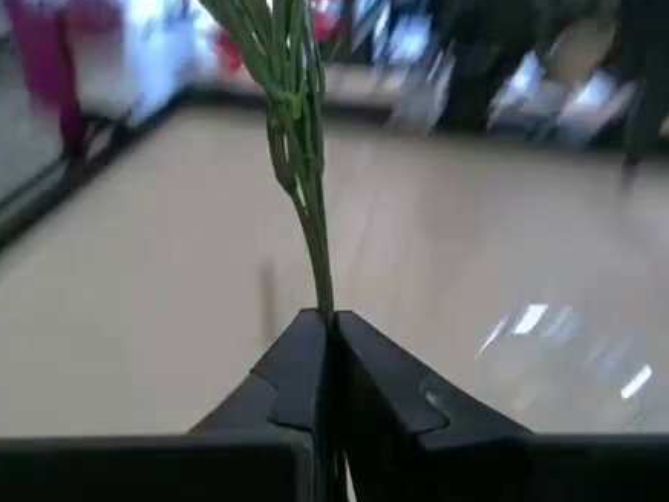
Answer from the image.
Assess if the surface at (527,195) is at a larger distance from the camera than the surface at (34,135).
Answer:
no
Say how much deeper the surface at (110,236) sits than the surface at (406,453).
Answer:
14.3 in
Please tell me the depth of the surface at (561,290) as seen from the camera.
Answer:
15.5 in
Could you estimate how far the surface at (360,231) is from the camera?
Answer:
17.4 in
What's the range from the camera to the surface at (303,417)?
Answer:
2.4 in
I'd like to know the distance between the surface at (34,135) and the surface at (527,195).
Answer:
102.4 in
